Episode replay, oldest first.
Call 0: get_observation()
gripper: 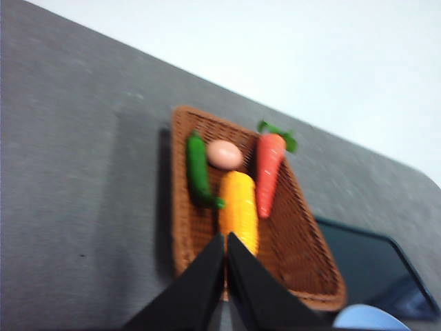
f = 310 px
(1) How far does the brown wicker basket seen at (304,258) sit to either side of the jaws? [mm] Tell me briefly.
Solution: Something like 94 millimeters to the right.
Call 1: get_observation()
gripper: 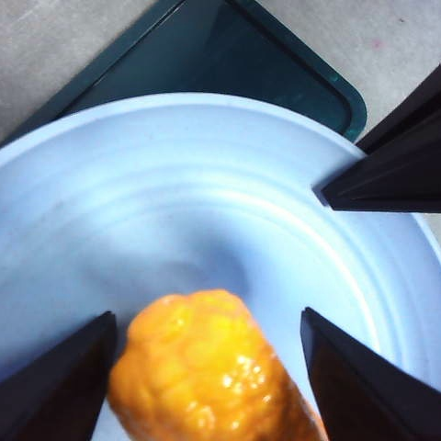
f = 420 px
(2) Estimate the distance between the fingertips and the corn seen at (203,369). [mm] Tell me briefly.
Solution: 29 millimeters, roughly.
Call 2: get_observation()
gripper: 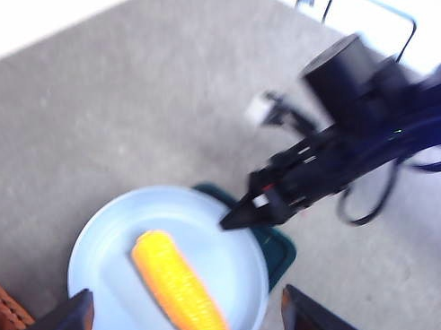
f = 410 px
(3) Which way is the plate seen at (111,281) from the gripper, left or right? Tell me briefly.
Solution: Left.
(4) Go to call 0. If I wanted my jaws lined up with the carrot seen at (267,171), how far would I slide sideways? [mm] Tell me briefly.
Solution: Maybe 61 millimeters to the right.
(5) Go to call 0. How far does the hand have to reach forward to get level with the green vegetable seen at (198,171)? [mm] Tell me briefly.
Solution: 275 millimeters along the approach axis.
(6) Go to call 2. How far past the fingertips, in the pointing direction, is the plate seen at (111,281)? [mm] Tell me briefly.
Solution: Around 295 millimeters forward.
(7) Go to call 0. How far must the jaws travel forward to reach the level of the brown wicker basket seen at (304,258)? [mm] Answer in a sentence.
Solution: The brown wicker basket seen at (304,258) is 213 millimeters ahead.
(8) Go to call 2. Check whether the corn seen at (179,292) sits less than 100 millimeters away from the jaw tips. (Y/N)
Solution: N
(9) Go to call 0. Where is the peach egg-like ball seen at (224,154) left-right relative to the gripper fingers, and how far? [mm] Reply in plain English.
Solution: For the peach egg-like ball seen at (224,154): 2 millimeters to the left.
